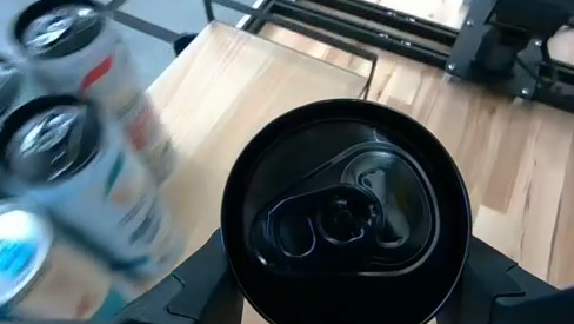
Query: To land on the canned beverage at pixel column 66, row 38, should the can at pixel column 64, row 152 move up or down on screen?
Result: Up
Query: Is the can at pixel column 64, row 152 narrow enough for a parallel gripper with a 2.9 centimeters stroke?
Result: No
